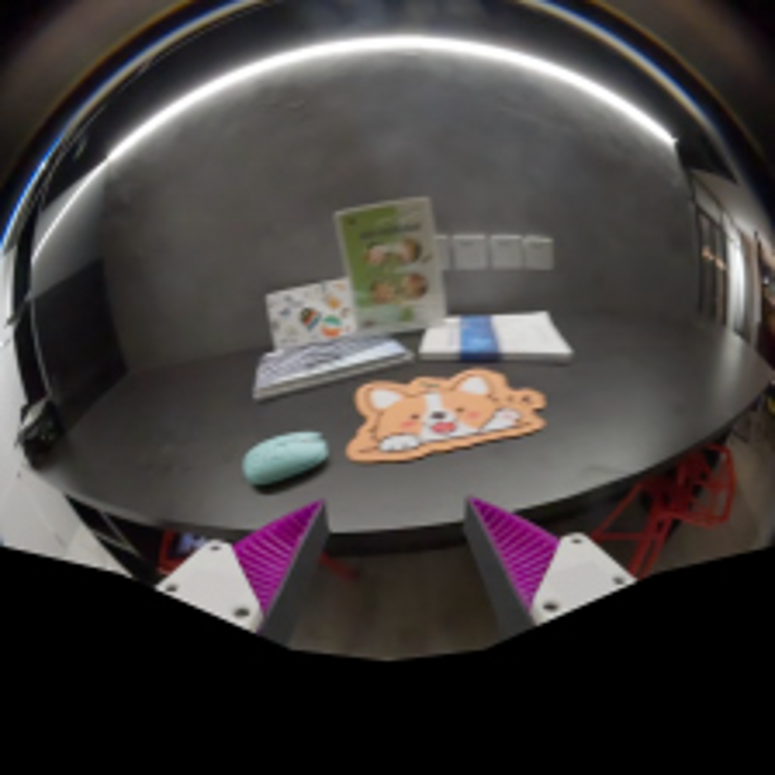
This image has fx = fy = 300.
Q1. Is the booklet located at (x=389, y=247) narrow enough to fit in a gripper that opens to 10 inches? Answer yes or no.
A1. yes

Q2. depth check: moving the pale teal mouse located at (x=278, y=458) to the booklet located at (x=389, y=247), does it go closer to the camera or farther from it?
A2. farther

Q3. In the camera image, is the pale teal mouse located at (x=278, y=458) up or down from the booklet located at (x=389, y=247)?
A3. down

